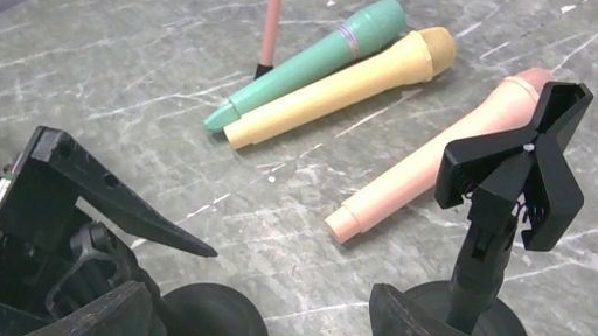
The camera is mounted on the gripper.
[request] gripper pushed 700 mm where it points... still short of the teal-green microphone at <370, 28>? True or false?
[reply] False
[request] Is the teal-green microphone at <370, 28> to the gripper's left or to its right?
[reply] right
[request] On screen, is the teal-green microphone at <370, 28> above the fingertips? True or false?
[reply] True
